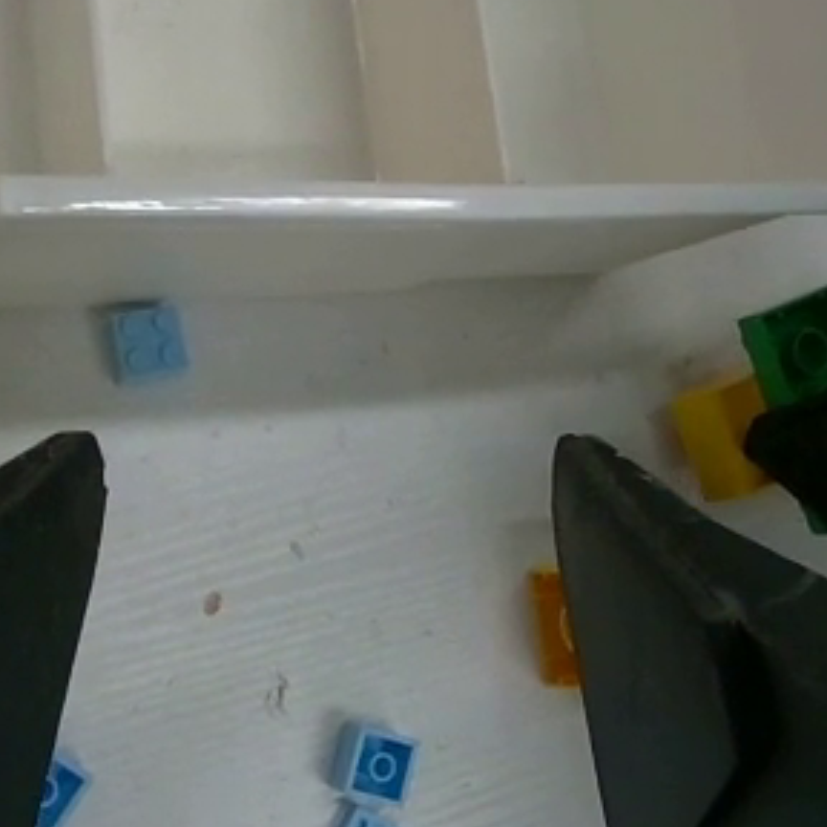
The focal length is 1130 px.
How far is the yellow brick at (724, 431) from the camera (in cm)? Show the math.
Real size ≈ 3.2 cm
Edge pixels: (710, 384), (743, 495)
Apparent size = √((743 - 710)² + (495 - 384)²) = 116 px
Distance from the camera = focal length × real size / apparent size = 1130 × 3.2 / 116 = 31.2 cm
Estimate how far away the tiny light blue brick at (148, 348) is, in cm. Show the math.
Real size ≈ 1.8 cm
Edge pixels: (140, 306), (154, 379)
Apparent size = √((154 - 140)² + (379 - 306)²) = 74 px
Distance from the camera = focal length × real size / apparent size = 1130 × 1.8 / 74 = 27.5 cm
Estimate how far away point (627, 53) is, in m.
0.327
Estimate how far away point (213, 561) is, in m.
0.269
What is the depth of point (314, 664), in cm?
27.4
